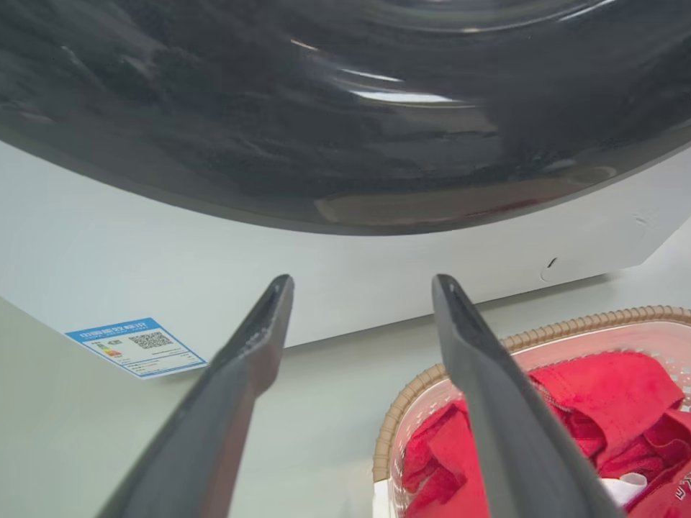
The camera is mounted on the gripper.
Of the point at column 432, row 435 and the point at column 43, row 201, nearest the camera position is the point at column 43, row 201.
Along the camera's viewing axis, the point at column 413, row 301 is 29.2 centimeters out.
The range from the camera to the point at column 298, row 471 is 30.9 centimeters.
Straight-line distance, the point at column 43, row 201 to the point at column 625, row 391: 34.3 centimeters.
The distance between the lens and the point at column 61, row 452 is 32.1 centimeters.
